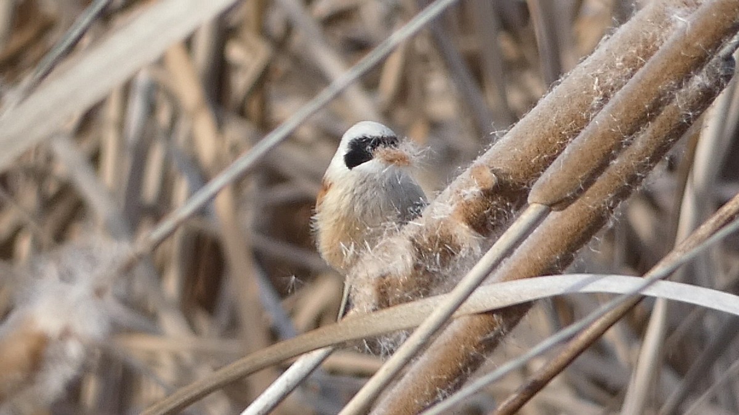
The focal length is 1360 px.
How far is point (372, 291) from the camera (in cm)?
43.4
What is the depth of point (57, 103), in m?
0.406
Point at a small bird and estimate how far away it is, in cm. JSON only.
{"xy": [365, 193], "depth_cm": 53.2}
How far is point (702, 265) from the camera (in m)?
0.620
